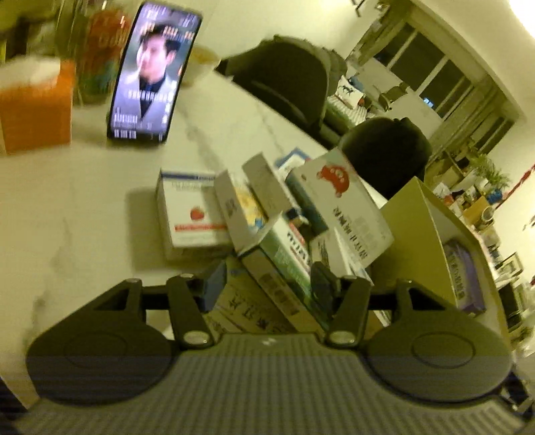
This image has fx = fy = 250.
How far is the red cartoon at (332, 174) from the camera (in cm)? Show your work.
Physical size: about 4.0 cm
Edges: (324, 166), (347, 189)
Size in pixels = sqrt((347 - 324)^2 + (189 - 166)^2) = 33 px
Distance from the camera = focal length * physical size / size in pixels = 250 * 4.0 / 33 = 30.3 cm
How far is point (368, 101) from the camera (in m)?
3.343
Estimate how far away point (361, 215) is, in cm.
28.7
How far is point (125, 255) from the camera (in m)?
0.184
